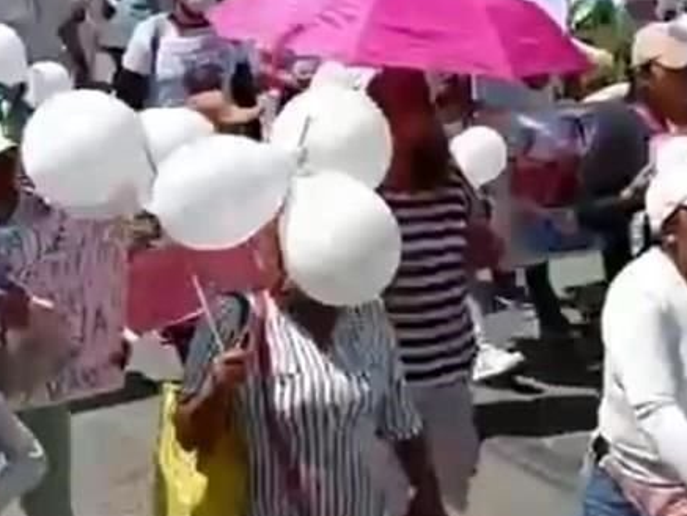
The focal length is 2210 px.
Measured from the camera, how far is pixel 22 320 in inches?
207

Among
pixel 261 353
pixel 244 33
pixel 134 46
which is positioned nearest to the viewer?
pixel 261 353

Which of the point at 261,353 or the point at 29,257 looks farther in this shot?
the point at 29,257

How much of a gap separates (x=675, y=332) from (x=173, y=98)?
4190mm

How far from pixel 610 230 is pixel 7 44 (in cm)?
212

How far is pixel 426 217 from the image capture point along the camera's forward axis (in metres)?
5.52

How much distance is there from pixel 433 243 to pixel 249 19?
4.10 feet

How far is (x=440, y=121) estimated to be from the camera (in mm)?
6266

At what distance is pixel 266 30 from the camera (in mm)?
6279

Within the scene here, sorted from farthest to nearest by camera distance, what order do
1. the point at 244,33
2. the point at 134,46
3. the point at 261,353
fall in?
the point at 134,46 → the point at 244,33 → the point at 261,353

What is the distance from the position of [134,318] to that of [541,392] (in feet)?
10.4

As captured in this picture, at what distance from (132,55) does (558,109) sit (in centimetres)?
186

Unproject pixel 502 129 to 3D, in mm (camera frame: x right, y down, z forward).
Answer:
(527, -426, 7358)

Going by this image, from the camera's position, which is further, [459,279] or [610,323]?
[459,279]

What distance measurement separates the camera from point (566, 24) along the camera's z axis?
8344mm

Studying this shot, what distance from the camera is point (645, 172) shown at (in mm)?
6965

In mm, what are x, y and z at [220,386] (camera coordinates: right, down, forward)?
(-234, 244, 4224)

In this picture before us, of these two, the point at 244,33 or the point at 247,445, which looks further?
the point at 244,33

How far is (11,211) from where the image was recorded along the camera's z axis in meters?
5.57

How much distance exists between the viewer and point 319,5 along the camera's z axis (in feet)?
20.3

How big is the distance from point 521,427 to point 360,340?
336cm

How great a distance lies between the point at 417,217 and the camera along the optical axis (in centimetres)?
551

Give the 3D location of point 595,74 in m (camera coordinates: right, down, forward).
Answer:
(0.90, -0.66, 7.95)
